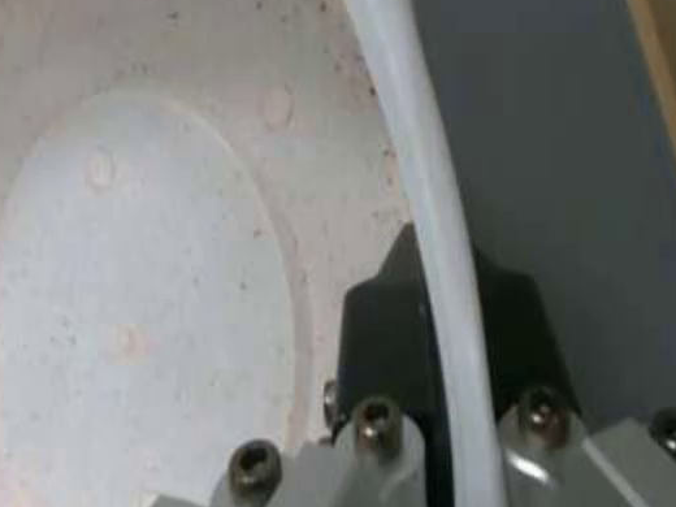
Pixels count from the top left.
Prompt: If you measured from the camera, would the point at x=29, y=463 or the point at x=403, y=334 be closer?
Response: The point at x=403, y=334

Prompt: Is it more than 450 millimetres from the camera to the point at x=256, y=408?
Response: Nope

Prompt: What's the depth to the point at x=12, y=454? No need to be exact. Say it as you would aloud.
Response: Two hundred six millimetres

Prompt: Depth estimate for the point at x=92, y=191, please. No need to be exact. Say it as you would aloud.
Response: One hundred ninety-six millimetres

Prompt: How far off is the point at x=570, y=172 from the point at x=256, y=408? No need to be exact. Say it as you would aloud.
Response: One hundred two millimetres

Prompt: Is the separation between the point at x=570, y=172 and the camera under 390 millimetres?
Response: Yep

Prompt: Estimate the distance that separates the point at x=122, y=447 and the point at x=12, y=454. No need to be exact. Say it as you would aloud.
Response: Thirty-eight millimetres

